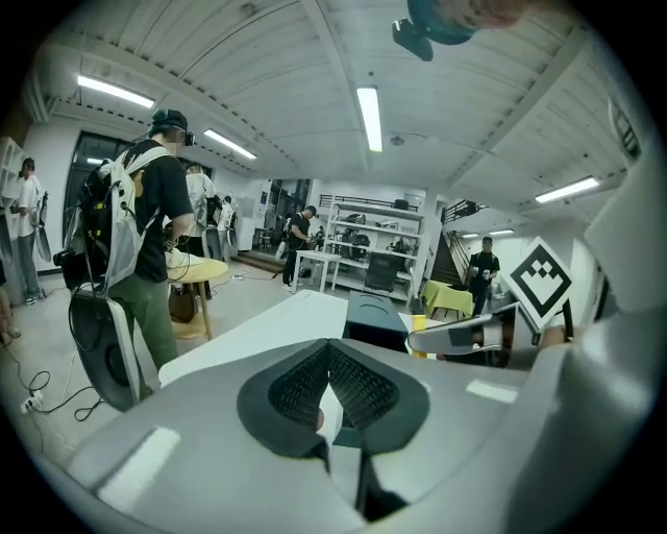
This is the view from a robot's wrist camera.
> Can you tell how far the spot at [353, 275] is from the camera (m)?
3.82
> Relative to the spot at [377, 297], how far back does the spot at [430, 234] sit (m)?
2.55
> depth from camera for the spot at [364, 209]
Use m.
3.23
